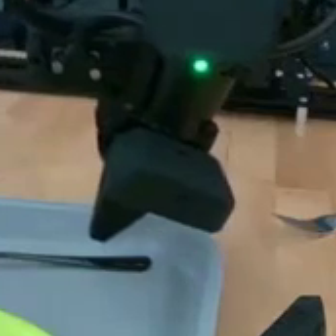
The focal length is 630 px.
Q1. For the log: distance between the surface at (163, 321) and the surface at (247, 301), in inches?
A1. ~2.3 in

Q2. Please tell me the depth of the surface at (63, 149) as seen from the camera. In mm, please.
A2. ~633 mm

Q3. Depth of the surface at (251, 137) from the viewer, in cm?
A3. ~68.8 cm

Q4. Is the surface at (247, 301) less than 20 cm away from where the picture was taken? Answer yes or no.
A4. no

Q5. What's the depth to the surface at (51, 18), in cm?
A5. ~36.6 cm

